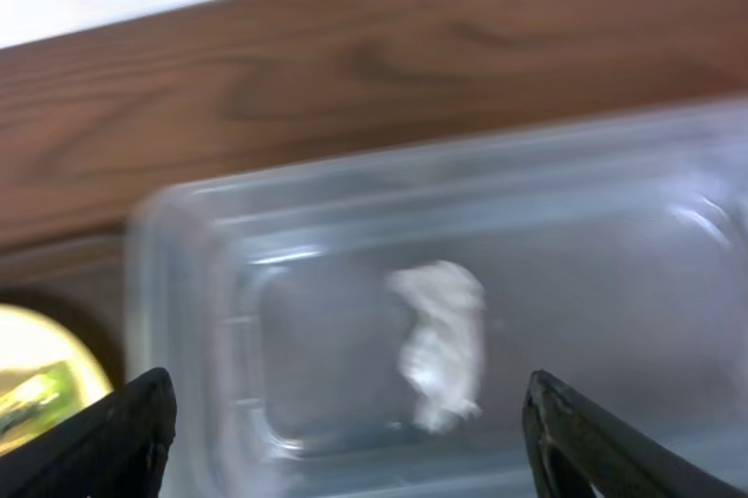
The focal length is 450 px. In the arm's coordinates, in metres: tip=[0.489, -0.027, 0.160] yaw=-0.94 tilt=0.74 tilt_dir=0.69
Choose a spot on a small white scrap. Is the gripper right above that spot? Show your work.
Small white scrap: pixel (441, 353)
Going straight down, the gripper lands at: (359, 398)
Offset right in the picture ≈ 0.045 m
Offset up in the picture ≈ 0.025 m
Picture right, in the arm's axes = (cos(yaw), sin(yaw)) = (cos(-0.94), sin(-0.94)) = (0.590, -0.808)
Picture up, in the arm's axes = (-sin(yaw), cos(yaw)) = (0.808, 0.590)
Move = offset right × picture right + offset up × picture up = 0.045 × (0.590, -0.808) + 0.025 × (0.808, 0.590) = (0.047, -0.022) m
New position = tip + move = (0.489, -0.027) + (0.047, -0.022) = (0.536, -0.049) m
Distance to move = √(0.047² + (-0.022)²) = 0.052 m
Lined up (within 0.02 m)? 0.052 ≥ 0.02, so no
